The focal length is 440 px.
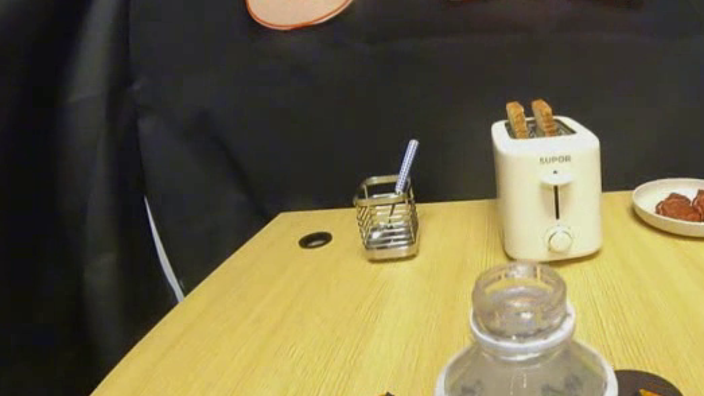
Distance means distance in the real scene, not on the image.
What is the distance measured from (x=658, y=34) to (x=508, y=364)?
74.4 centimetres

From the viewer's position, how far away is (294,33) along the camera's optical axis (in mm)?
754

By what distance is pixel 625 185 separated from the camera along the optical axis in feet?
2.181

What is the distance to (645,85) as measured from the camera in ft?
1.974

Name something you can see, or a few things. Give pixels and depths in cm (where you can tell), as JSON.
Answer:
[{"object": "wooden desk", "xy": [292, 340], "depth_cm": 44.8}, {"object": "striped straw", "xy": [407, 165], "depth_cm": 61.1}, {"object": "cream toaster", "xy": [548, 187], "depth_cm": 42.8}, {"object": "small wire holder", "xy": [388, 218]}]

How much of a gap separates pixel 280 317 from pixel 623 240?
1.413ft

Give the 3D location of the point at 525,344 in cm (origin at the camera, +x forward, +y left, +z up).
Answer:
(10.6, -4.4, -4.5)

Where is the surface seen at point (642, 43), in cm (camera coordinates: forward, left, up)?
(58.0, -45.6, 31.4)

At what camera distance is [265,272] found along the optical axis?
1.993 feet

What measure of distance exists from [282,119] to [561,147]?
0.540 metres

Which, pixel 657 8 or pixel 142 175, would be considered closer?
pixel 657 8

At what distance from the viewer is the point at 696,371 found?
9.90 inches

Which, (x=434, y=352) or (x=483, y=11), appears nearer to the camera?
(x=434, y=352)

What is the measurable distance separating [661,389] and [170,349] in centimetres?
52.0

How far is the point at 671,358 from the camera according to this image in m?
0.275

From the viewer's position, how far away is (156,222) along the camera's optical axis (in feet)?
3.167

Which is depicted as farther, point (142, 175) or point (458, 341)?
point (142, 175)

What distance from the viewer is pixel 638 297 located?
36.1 cm
